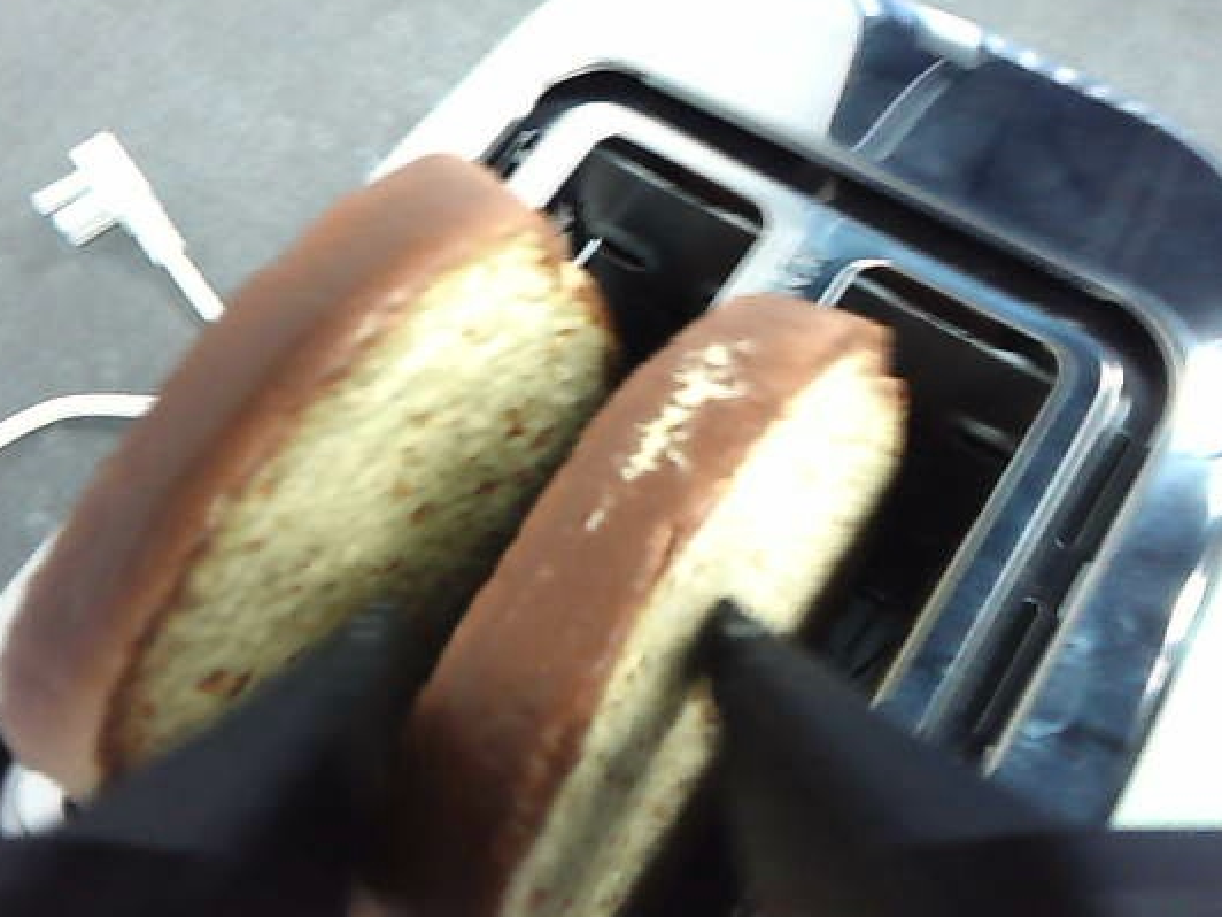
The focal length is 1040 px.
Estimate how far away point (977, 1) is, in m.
0.42
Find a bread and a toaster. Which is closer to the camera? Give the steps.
Bread: pixel (347, 444), depth ≈ 13.8 cm
Toaster: pixel (736, 122), depth ≈ 18.9 cm
Depths: 13.8 < 18.9
Answer: bread
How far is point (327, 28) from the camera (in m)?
0.45
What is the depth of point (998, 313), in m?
0.17
